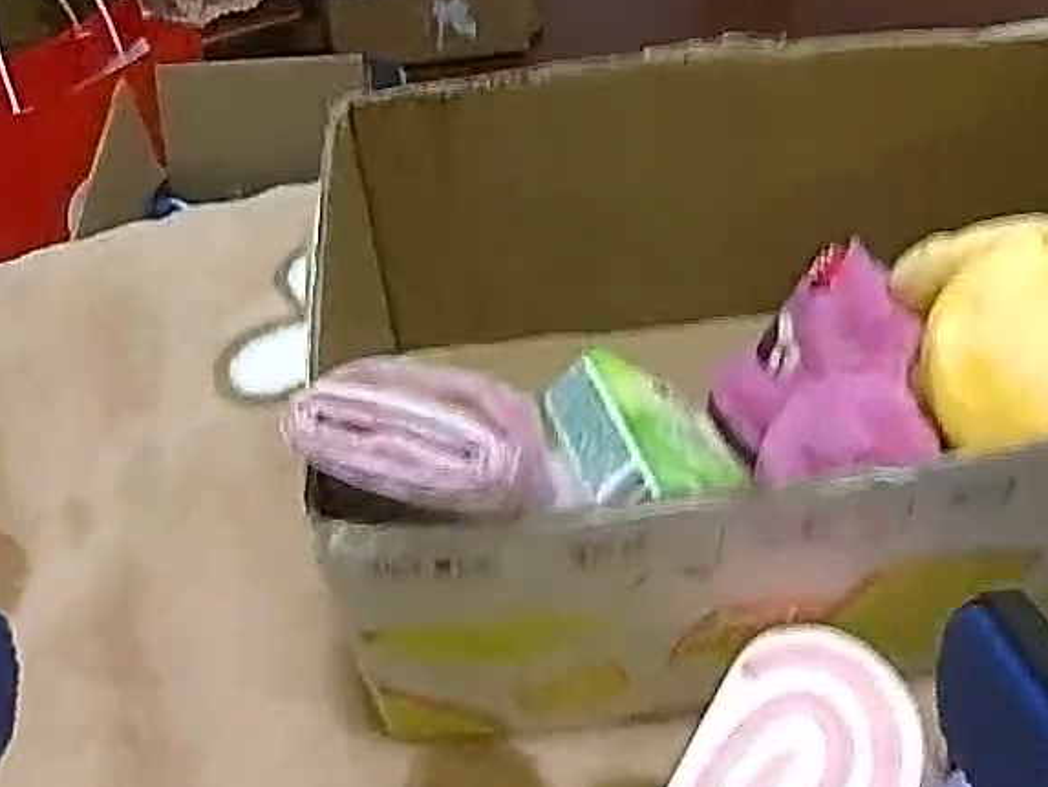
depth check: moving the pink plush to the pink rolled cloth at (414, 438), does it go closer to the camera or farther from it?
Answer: Closer
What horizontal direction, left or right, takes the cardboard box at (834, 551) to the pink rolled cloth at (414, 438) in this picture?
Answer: Left
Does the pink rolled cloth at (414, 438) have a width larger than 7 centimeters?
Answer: No
